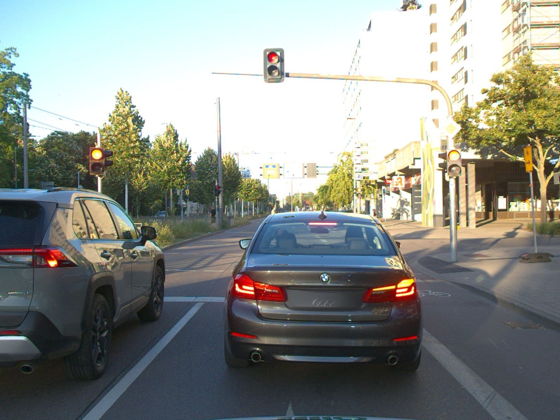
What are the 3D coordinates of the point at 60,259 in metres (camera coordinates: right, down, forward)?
(-1.69, 0.36, 4.40)

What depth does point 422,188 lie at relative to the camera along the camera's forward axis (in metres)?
45.4

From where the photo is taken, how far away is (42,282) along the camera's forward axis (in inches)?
170

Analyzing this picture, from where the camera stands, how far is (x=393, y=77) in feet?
53.9

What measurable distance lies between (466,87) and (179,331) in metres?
66.5

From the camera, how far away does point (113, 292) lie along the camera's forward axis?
5528mm

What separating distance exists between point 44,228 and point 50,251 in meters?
0.23

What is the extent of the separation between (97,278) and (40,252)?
773mm

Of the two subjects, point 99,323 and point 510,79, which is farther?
point 510,79

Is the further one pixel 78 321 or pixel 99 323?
pixel 99 323

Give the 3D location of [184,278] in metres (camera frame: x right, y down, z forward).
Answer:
(-2.11, 1.43, 12.49)

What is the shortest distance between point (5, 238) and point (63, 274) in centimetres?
51

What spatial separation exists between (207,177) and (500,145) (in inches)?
1018

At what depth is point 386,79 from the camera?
1645cm

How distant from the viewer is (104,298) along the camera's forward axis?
511cm

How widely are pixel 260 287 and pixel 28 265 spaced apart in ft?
5.77

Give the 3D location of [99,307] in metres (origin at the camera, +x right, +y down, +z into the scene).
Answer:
(-1.60, 0.83, 5.05)

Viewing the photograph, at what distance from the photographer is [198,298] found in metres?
9.62

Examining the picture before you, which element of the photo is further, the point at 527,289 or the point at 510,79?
the point at 510,79

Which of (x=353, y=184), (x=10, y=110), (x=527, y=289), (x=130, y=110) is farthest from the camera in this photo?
(x=10, y=110)

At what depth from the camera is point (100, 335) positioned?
5180mm

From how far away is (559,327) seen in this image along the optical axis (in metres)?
7.39

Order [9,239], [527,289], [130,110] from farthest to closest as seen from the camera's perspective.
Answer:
[130,110]
[527,289]
[9,239]
